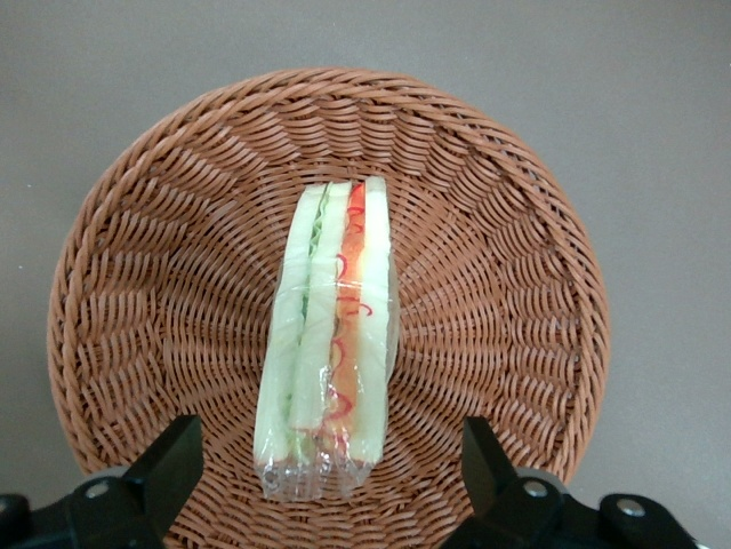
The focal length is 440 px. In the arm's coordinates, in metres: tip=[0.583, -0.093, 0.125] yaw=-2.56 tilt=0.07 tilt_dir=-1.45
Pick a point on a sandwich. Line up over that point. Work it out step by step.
Sandwich: at (332, 337)
Where the gripper would land: (335, 422)
Error right in the image ≈ -0.001 m
Error up in the image ≈ 0.028 m
Image right, in the arm's axes = (cos(yaw), sin(yaw)) = (cos(-2.56), sin(-2.56)) = (-0.836, -0.549)
Image up, in the arm's axes = (-sin(yaw), cos(yaw)) = (0.549, -0.836)
Move = error right × image right + error up × image up = -0.001 × (-0.836, -0.549) + 0.028 × (0.549, -0.836) = (0.016, -0.023) m
New position = tip + move = (0.583, -0.093) + (0.016, -0.023) = (0.599, -0.116) m
Length of the move = √(0.016² + (-0.023)²) = 0.028 m
Lined up to begin with (within 0.02 m)? 0.028 ≥ 0.02, so no
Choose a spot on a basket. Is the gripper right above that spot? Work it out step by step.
Basket: at (150, 286)
Where the gripper would land: (335, 422)
Error right in the image ≈ -0.112 m
Error up in the image ≈ 0.040 m
Image right, in the arm's axes = (cos(yaw), sin(yaw)) = (cos(-2.56), sin(-2.56)) = (-0.836, -0.549)
Image up, in the arm's axes = (-sin(yaw), cos(yaw)) = (0.549, -0.836)
Move = error right × image right + error up × image up = -0.112 × (-0.836, -0.549) + 0.040 × (0.549, -0.836) = (0.116, 0.028) m
New position = tip + move = (0.583, -0.093) + (0.116, 0.028) = (0.699, -0.065) m
Length of the move = √(0.116² + 0.028²) = 0.119 m
Lined up (within 0.02 m)? 0.119 ≥ 0.02, so no
